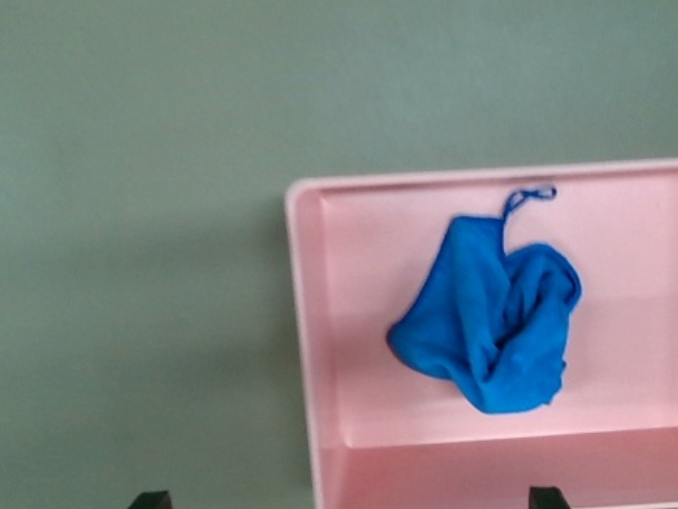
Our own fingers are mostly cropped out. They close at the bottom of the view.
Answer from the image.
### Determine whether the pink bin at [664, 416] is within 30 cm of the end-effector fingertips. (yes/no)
no

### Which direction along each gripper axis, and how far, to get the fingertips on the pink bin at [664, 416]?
right: 24.9 cm, then down: 9.8 cm, then forward: 33.9 cm

